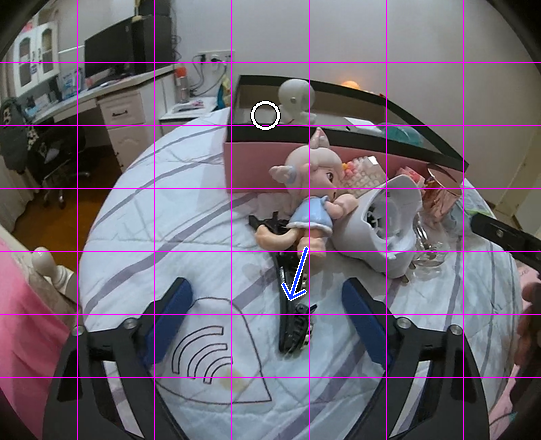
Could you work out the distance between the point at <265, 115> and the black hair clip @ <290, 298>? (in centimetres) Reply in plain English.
Best guess: 26.5 centimetres.
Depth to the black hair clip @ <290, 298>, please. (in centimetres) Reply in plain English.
Looks like 10.3 centimetres.
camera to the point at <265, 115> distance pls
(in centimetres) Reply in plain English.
It's 28.0 centimetres away.
